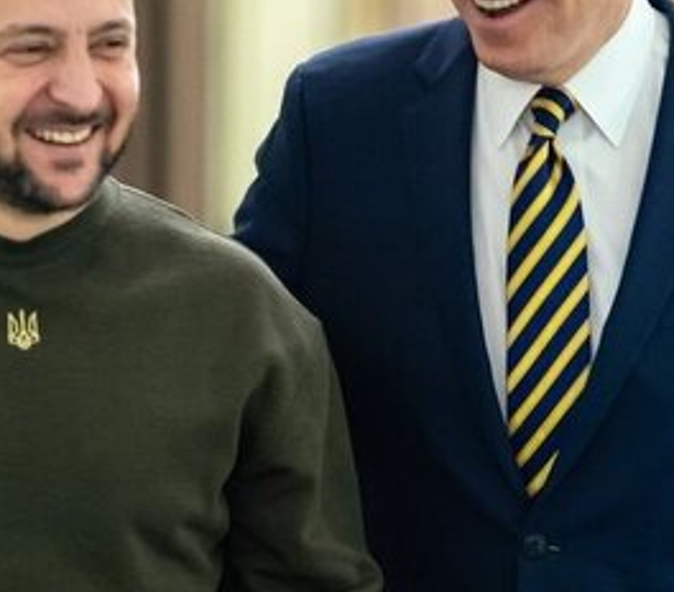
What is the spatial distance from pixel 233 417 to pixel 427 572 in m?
0.40

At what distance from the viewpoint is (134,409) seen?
2.52 m

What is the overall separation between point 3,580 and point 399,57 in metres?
0.75

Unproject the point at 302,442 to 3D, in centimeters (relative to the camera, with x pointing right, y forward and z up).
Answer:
(-3, 259, -12)

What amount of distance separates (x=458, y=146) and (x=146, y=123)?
392 inches

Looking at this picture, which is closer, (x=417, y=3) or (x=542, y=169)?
(x=542, y=169)

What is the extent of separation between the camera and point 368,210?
2.92 m

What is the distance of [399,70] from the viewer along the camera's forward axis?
9.82 ft

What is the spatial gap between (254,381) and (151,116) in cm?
1026

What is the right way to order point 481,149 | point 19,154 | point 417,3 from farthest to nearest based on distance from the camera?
point 417,3, point 481,149, point 19,154

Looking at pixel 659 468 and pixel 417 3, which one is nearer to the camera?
pixel 659 468

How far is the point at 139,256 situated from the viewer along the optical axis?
2.59 metres

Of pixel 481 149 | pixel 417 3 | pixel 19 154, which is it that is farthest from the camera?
pixel 417 3

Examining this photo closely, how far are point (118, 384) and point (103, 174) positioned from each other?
0.16m

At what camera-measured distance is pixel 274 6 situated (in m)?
13.0

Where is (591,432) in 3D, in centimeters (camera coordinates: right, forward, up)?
(22, 282, -12)

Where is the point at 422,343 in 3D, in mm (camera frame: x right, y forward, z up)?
(76, 2858, -42)

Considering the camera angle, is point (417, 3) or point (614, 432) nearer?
point (614, 432)

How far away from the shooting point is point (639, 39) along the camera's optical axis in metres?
2.94

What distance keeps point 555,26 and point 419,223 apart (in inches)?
8.6

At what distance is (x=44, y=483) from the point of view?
8.20 ft

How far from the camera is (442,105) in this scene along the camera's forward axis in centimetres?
294

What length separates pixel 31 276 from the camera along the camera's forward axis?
8.35 feet
